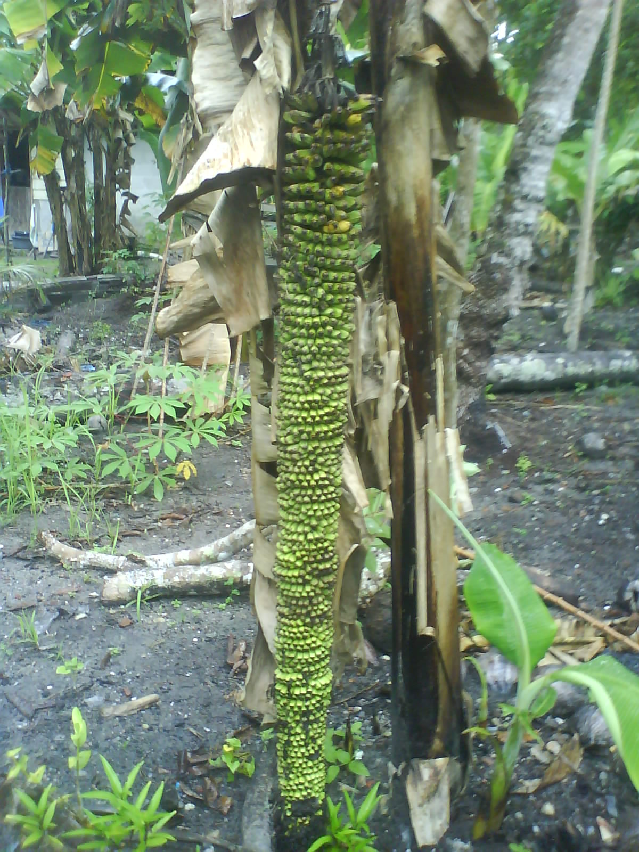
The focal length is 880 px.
Tell me how wide the broad green leaf at (505, 603) is. (in metres) Answer in JSON.

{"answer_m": 0.14}

Guess the length of the broad green leaf at (505, 603). (in metres) Answer in JSON.

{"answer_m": 0.44}

